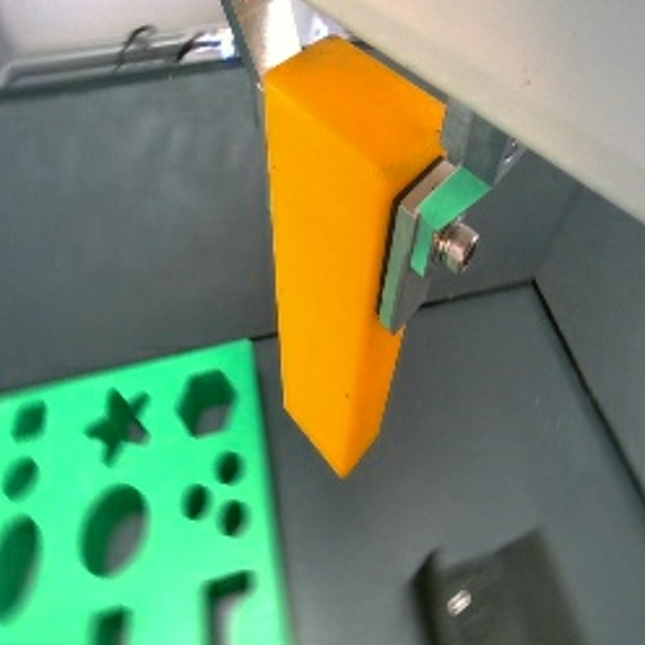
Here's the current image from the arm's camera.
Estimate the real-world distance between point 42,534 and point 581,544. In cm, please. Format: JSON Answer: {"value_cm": 44.6}
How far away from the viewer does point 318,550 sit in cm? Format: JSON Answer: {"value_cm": 35.1}
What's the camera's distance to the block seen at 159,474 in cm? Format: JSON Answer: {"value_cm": 32.8}
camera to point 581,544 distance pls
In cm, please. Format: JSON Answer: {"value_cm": 35.6}
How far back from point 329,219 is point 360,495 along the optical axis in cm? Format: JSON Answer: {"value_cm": 24.7}
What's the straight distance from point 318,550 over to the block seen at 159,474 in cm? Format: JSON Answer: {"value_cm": 14.3}
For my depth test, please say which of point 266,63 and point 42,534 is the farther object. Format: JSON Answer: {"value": "point 42,534"}
